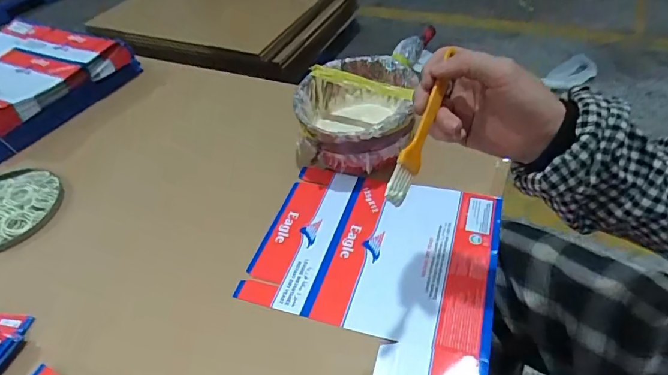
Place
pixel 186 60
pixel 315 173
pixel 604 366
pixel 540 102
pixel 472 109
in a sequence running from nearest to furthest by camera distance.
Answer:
pixel 540 102 → pixel 472 109 → pixel 604 366 → pixel 315 173 → pixel 186 60

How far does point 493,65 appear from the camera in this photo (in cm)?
31.7

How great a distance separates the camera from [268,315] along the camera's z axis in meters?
0.490

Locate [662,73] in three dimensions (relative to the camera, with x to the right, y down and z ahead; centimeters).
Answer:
(155.6, -53.9, 200.3)

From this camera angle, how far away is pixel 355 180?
634 mm

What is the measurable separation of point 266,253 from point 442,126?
310 millimetres

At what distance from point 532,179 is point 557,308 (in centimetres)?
25.7

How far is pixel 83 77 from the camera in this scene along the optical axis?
83.1 cm

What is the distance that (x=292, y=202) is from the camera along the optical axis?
0.613m

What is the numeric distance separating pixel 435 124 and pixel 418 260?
0.744 ft

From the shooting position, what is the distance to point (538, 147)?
333 mm

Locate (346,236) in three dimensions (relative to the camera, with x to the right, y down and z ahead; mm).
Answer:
(16, 65, 558)

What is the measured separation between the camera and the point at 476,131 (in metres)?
0.352

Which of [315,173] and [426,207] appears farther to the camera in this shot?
[315,173]

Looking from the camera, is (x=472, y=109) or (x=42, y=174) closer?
(x=472, y=109)

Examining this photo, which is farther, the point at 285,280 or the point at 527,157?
the point at 285,280

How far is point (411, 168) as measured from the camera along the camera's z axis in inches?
12.83

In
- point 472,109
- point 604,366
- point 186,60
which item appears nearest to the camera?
point 472,109

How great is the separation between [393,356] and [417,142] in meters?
0.238

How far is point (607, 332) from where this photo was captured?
1.553 feet

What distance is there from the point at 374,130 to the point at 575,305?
322mm

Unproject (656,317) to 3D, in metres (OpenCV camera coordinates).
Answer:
(0.354, 0.143, 0.464)

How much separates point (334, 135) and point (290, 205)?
12.3cm
